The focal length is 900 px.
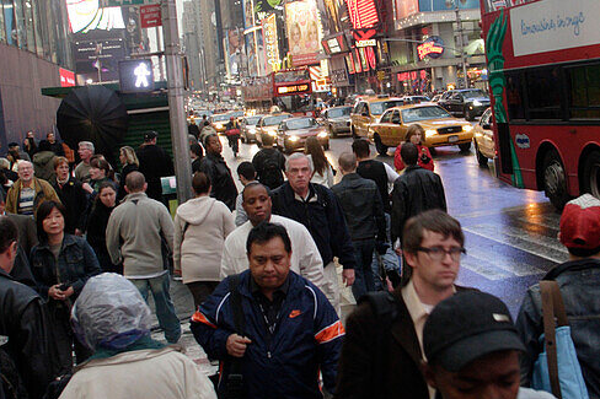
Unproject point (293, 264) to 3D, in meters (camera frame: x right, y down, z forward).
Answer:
(-0.04, 0.41, 5.75)

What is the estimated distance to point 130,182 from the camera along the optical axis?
28.4ft

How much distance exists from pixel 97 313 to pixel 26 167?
6.52 m

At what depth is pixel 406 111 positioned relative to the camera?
30.5 m

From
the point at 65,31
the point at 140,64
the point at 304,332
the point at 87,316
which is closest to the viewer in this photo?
the point at 87,316

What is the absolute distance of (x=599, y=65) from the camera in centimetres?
1369

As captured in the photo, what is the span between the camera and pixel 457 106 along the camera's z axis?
42.6 meters

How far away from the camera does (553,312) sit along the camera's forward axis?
3267 millimetres

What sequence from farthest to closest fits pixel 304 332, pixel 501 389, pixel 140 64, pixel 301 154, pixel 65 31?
pixel 65 31 > pixel 140 64 > pixel 301 154 > pixel 304 332 > pixel 501 389

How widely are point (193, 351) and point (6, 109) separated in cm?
2354

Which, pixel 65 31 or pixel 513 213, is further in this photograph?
pixel 65 31

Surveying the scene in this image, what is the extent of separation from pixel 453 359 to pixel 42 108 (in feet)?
138

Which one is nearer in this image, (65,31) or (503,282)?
(503,282)

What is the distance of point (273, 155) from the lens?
1090 centimetres

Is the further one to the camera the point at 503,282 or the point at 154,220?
the point at 503,282

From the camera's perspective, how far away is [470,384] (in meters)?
1.93

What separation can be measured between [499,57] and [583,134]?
3.04 meters

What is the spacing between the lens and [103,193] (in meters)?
9.38

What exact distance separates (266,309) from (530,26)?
40.8ft

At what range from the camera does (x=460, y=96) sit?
146ft

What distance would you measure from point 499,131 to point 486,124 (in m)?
8.56

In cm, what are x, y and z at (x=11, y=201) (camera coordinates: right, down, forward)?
(-305, 2, 986)

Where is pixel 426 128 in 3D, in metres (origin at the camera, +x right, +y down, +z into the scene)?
(4.03, -2.27, 28.22)
